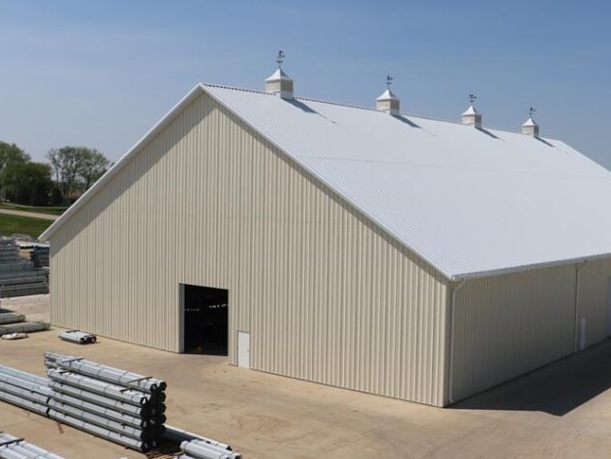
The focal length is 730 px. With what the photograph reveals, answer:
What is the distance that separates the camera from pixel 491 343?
19.4 metres

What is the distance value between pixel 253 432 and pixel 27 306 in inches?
809

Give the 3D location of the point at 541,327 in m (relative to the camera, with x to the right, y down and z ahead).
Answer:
(7.10, 2.96, 21.62)

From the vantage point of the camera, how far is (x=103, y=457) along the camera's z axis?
15.5 metres

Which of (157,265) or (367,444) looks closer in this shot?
(367,444)

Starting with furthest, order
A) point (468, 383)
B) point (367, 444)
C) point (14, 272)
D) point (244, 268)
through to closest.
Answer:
1. point (14, 272)
2. point (244, 268)
3. point (468, 383)
4. point (367, 444)

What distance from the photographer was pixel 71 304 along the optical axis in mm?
28673

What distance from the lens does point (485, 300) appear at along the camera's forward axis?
19064 mm

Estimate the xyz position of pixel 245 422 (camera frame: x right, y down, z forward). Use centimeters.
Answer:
(-135, 445, 1736)

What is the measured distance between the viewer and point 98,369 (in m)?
17.0

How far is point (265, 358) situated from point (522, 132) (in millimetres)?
24677

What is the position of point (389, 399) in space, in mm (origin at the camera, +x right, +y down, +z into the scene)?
(2172, 4371, 18873)

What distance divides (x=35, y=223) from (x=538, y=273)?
7017cm

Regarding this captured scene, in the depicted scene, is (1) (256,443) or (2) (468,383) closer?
(1) (256,443)

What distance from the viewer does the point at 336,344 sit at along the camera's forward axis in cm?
2006

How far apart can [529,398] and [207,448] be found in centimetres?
880

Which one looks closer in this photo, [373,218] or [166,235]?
[373,218]

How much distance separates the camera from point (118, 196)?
2660cm

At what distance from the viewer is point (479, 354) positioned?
1903cm

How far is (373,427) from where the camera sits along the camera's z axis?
16.8 metres

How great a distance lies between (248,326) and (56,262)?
34.5 feet

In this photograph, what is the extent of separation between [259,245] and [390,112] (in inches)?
424

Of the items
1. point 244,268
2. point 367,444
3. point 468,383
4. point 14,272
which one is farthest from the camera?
point 14,272
